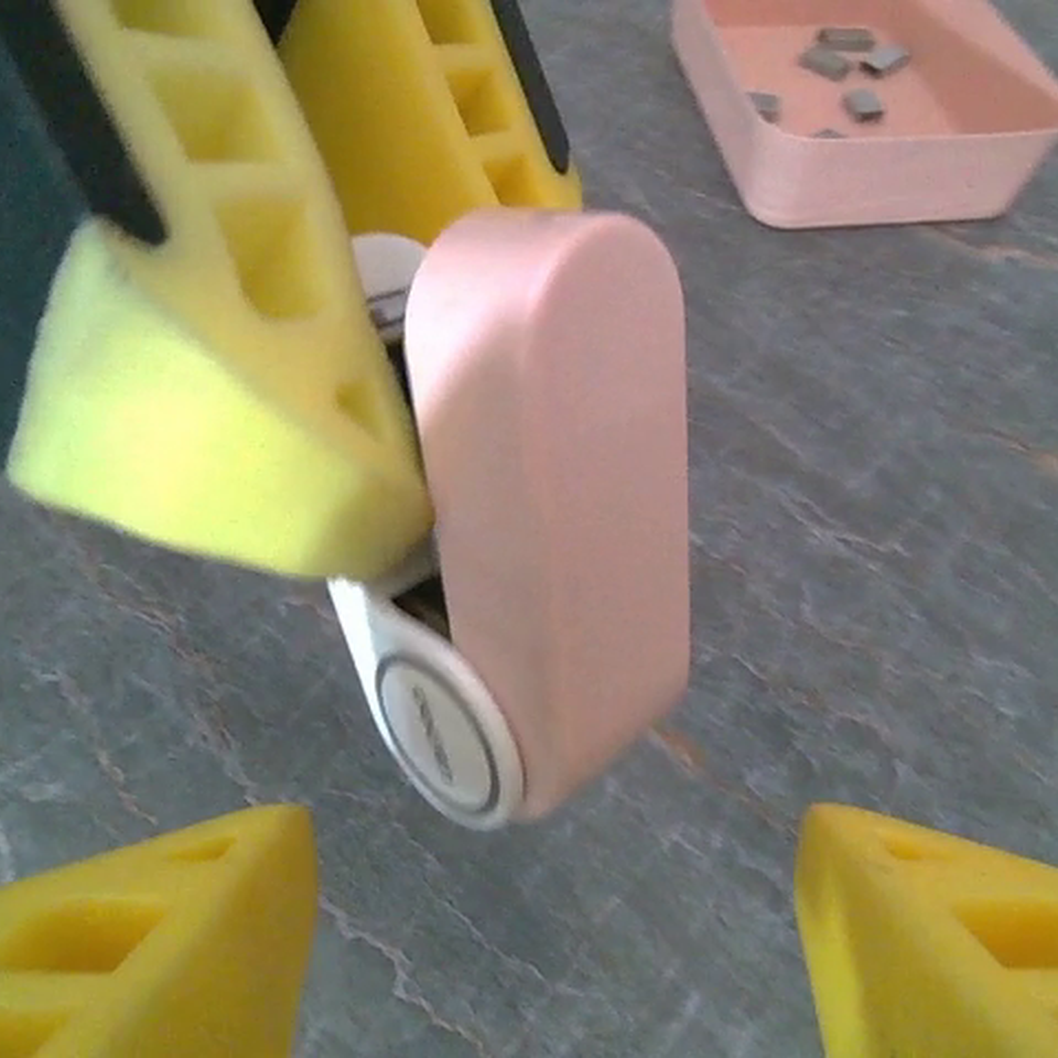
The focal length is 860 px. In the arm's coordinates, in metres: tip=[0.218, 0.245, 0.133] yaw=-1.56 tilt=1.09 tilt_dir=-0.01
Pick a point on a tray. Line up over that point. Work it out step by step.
Tray: at (878, 188)
Going straight down, the gripper lands at: (558, 845)
Gap right in the image ≈ 0.130 m
Gap up in the image ≈ 0.276 m
Image right, in the arm's axes = (cos(yaw), sin(yaw)) = (cos(-1.56), sin(-1.56)) = (0.011, -1.000)
Image up, in the arm's axes = (-sin(yaw), cos(yaw)) = (1.000, 0.011)
Move = gap right × image right + gap up × image up = 0.130 × (0.011, -1.000) + 0.276 × (1.000, 0.011) = (0.277, -0.127) m
New position = tip + move = (0.218, 0.245) + (0.277, -0.127) = (0.495, 0.118) m
Distance to move = √(0.277² + (-0.127)²) = 0.305 m
Lined up before the move (within 0.02 m)? 0.305 ≥ 0.02, so no
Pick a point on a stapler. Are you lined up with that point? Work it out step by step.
Stapler: at (549, 508)
Going straight down, the gripper lands at: (558, 845)
Gap right in the image ≈ -0.003 m
Gap up in the image ≈ 0.018 m
Image right, in the arm's axes = (cos(yaw), sin(yaw)) = (cos(-1.56), sin(-1.56)) = (0.011, -1.000)
Image up, in the arm's axes = (-sin(yaw), cos(yaw)) = (1.000, 0.011)
Move = gap right × image right + gap up × image up = -0.003 × (0.011, -1.000) + 0.018 × (1.000, 0.011) = (0.018, 0.003) m
New position = tip + move = (0.218, 0.245) + (0.018, 0.003) = (0.236, 0.248) m
Distance to move = √(0.018² + 0.003²) = 0.018 m
Lined up (within 0.02 m)? 0.018 < 0.02, so yes
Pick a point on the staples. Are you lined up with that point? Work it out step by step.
Staples: at (845, 67)
Going straight down, the gripper lands at: (558, 845)
Gap right in the image ≈ 0.146 m
Gap up in the image ≈ 0.397 m
Image right, in the arm's axes = (cos(yaw), sin(yaw)) = (cos(-1.56), sin(-1.56)) = (0.011, -1.000)
Image up, in the arm's axes = (-sin(yaw), cos(yaw)) = (1.000, 0.011)
Move = gap right × image right + gap up × image up = 0.146 × (0.011, -1.000) + 0.397 × (1.000, 0.011) = (0.399, -0.142) m
New position = tip + move = (0.218, 0.245) + (0.399, -0.142) = (0.617, 0.103) m
Distance to move = √(0.399² + (-0.142)²) = 0.424 m
Lined up (within 0.02 m)? 0.424 ≥ 0.02, so no
